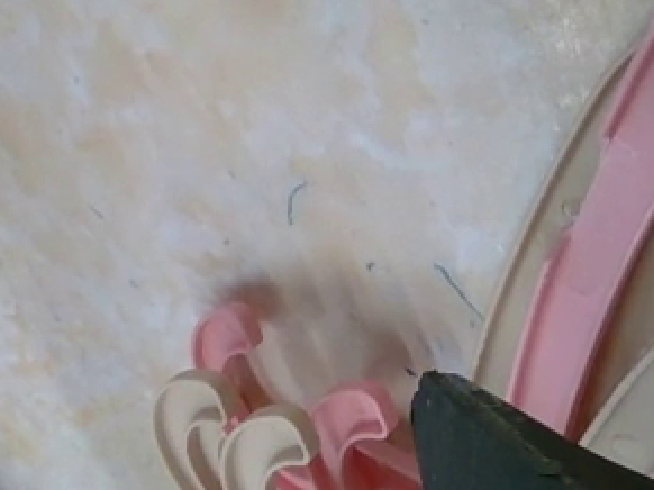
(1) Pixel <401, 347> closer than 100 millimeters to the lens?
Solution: no
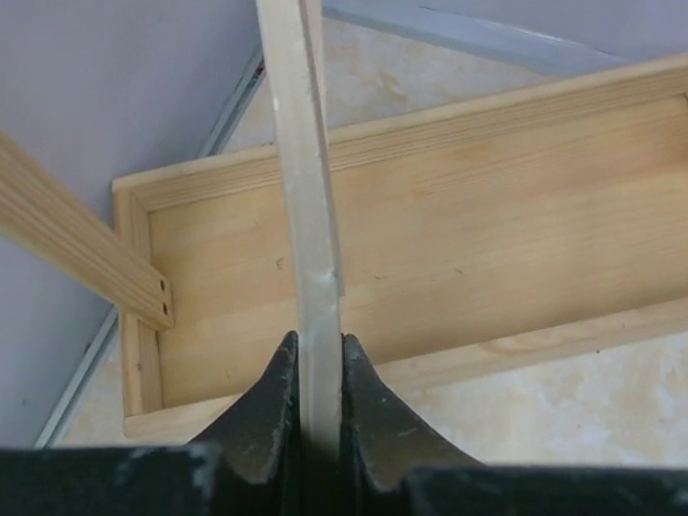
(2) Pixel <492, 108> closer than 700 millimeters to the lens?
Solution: yes
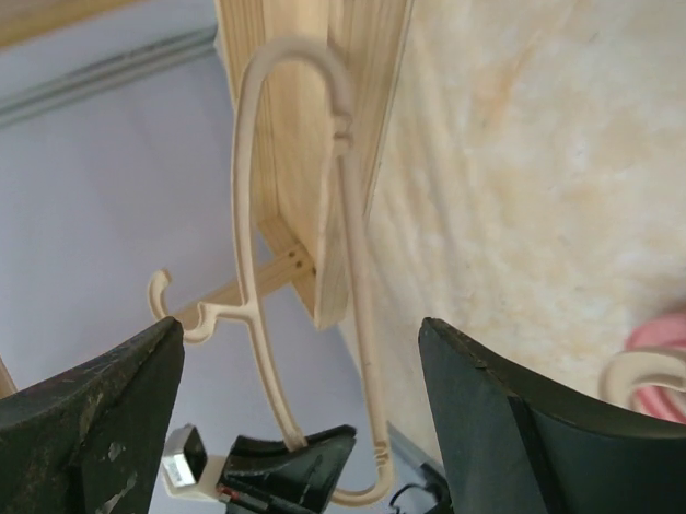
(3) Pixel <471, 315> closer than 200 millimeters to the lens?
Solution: no
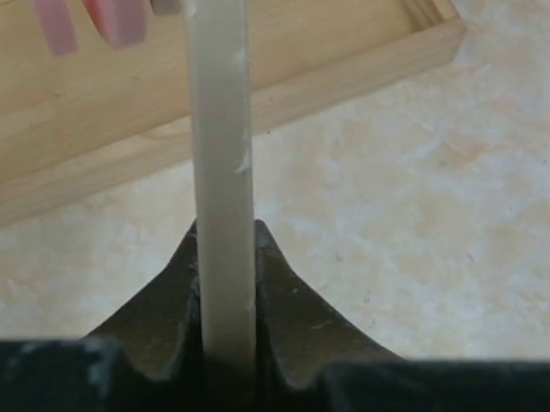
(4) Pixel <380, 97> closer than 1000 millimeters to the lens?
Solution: yes
